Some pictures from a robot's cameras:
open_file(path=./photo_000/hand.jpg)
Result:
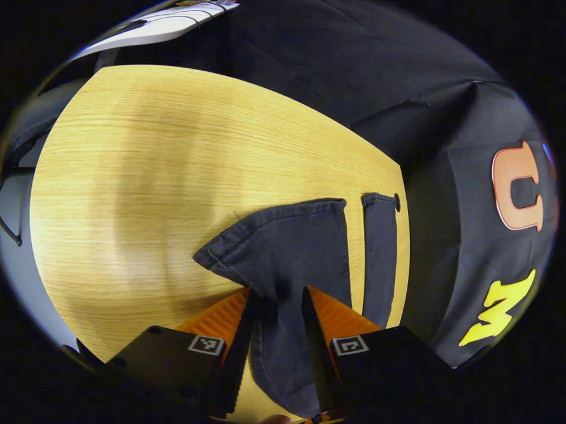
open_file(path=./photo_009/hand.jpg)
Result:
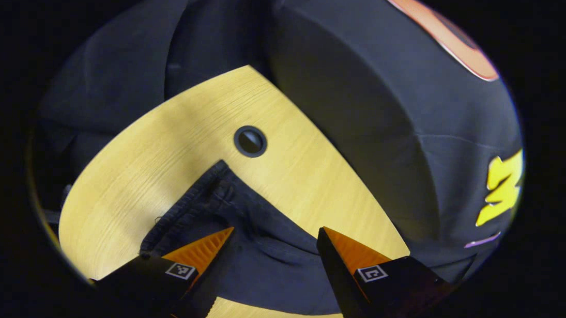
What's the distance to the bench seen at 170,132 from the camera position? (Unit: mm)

184 millimetres

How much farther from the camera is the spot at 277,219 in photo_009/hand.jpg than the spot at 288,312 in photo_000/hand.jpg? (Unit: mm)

74 millimetres

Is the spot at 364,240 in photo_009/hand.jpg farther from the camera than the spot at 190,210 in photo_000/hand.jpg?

yes

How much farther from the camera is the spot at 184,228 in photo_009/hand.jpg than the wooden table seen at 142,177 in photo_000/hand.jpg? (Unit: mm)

60 millimetres

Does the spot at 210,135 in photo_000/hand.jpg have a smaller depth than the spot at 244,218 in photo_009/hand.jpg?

yes

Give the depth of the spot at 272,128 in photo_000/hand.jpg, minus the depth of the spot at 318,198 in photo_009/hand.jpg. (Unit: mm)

-127 millimetres

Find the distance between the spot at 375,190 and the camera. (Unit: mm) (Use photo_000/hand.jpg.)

324 millimetres

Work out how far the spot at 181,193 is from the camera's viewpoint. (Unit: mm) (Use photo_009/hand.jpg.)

169 millimetres

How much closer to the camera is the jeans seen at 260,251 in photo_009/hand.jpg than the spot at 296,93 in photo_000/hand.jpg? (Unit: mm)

363 millimetres

